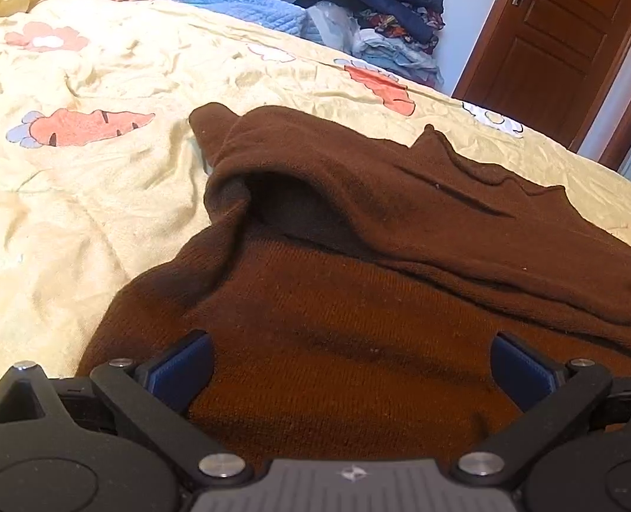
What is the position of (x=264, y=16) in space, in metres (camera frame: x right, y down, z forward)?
(-0.107, -0.458, 0.763)

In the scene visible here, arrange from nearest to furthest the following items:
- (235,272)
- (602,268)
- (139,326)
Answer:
(139,326) < (235,272) < (602,268)

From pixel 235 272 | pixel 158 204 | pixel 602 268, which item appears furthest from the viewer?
pixel 602 268

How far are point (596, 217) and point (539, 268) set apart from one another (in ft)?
0.745

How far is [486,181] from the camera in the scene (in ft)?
1.156

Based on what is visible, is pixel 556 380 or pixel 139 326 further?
pixel 139 326

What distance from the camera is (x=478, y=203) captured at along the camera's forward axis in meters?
0.294

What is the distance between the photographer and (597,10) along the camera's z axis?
182.9 cm

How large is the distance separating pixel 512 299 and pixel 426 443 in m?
0.110

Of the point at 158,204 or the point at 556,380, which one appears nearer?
the point at 556,380

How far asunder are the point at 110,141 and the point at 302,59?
0.334m

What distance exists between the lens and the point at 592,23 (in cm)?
188.2

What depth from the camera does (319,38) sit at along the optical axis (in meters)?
0.905

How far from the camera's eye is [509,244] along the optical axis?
0.866 feet

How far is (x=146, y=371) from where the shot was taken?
0.327 ft

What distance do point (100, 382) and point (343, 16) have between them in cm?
191.7

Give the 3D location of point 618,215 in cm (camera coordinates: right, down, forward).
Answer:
(36.1, -4.4, 43.8)

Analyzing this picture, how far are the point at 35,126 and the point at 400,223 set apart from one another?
0.734 feet

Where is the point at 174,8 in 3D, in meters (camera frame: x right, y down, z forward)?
(-0.212, -0.353, 0.547)

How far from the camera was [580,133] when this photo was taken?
7.448 ft

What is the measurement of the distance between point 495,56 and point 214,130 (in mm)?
2338

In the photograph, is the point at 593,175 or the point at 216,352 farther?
the point at 593,175

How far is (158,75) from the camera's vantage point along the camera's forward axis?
1.063 ft
